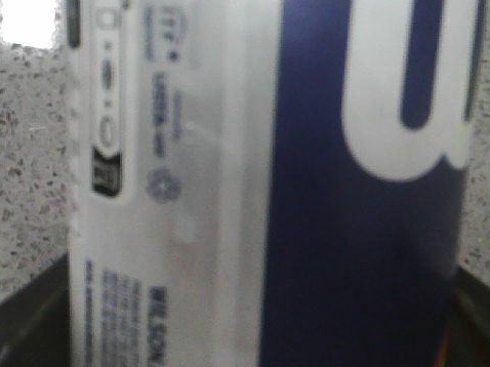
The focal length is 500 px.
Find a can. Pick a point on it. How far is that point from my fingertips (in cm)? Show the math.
Where the fingertips would meet: pixel (262, 266), depth ≈ 11.7 cm
Can: pixel (272, 47), depth ≈ 6.1 cm
Forward = object depth - fingertip depth = 6.1 - 11.7 = -5.6 cm
Right of the fingertips ≈ 0.0 cm
Down from the fingertips ≈ -4.2 cm
Straight-line distance = sqrt(forward^2 + right^2 + down^2) = sqrt((-5.6)^2 + 0.0^2 + (-4.2)^2) = 7.0 cm
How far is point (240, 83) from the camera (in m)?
0.062
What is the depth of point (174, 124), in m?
0.064
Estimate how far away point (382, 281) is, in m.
0.069
